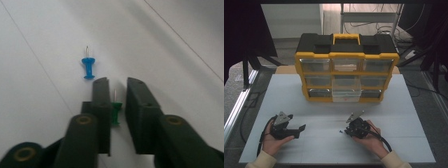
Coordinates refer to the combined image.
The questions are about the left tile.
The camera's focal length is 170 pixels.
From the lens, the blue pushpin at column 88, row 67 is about 114 mm away.
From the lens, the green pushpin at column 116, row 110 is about 95 mm away.
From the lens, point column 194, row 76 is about 119 mm away.
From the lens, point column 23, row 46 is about 123 mm away.
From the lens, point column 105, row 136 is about 74 mm away.
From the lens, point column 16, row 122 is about 107 mm away.
